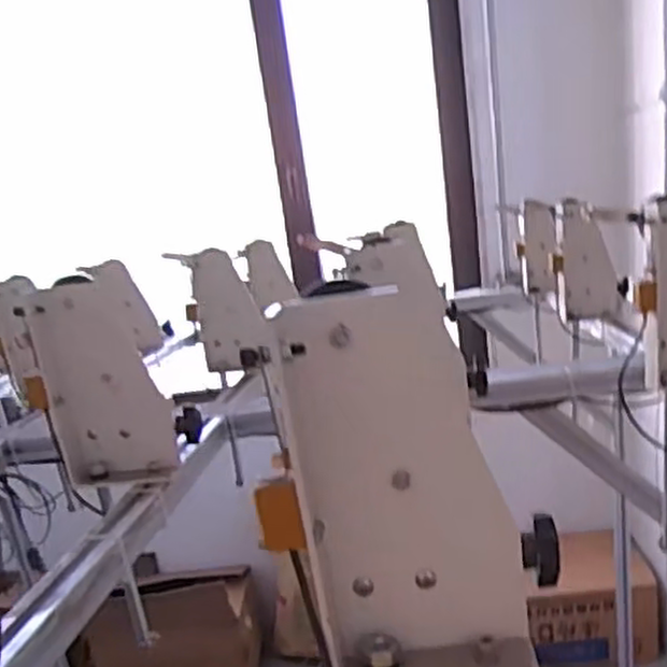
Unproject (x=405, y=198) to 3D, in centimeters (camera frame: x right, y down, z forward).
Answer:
(24.5, -39.9, 263.8)

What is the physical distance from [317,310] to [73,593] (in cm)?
28.7

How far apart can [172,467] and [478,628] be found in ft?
1.337

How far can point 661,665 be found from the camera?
7.175 feet

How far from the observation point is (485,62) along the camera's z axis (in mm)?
2441

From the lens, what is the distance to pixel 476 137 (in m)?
2.534

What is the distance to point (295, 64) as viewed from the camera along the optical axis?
8.445 feet

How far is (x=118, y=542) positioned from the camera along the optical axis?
55.2 centimetres

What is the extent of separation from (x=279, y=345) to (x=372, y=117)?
241.3 centimetres

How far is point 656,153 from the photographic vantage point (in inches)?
81.76

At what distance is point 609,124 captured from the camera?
7.602 ft

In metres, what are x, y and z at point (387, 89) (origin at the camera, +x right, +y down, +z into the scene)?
(0.185, -0.708, 2.603)

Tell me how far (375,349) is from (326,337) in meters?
0.023

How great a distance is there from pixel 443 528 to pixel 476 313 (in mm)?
1388

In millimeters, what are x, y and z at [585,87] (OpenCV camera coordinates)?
(719, -654, 2319)

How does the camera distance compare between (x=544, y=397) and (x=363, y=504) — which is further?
(x=544, y=397)

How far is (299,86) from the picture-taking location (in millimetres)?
2616

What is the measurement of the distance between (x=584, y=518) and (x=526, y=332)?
1.075m

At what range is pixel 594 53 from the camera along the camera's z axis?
2298 mm
